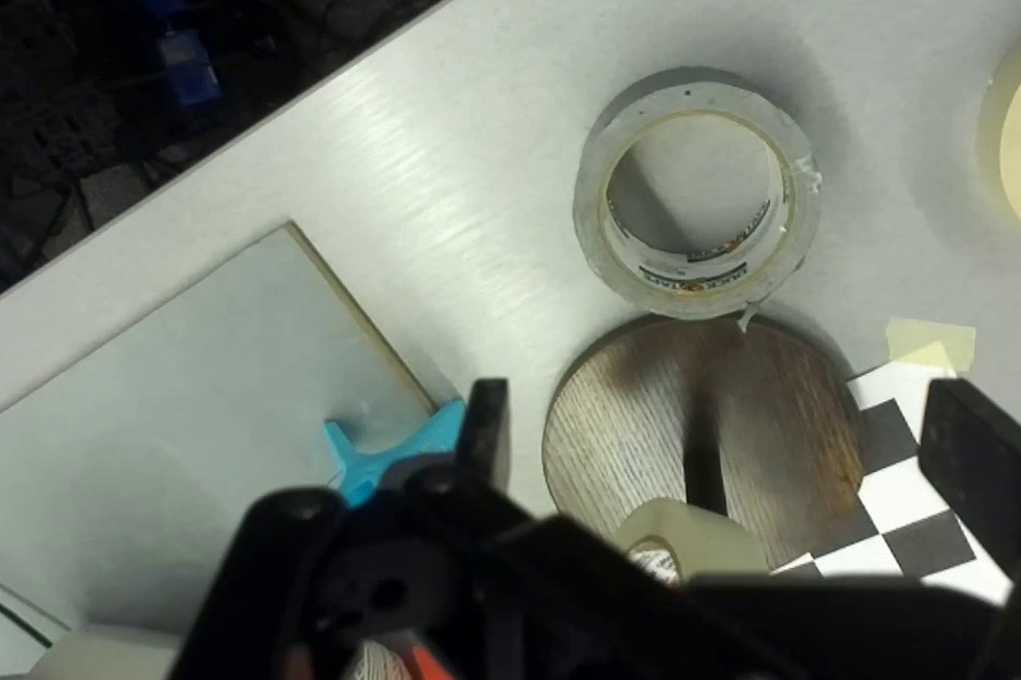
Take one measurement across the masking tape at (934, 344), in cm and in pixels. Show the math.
True span ≈ 4.4 cm
Edges: (887, 339), (974, 350)
Span in pixels = √((974 - 887)² + (350 - 339)²) = 88 px
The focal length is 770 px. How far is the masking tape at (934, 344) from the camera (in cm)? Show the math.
Distance from the camera = focal length × true span / span in pixels = 770 × 4.4 / 88 = 38.5 cm
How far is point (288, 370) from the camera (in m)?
0.430
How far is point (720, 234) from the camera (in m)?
0.382
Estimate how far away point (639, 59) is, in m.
0.350
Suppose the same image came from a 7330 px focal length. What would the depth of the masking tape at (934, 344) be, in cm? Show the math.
Distance from the camera = focal length × true span / span in pixels = 7330 × 4.4 / 88 = 366.5 cm
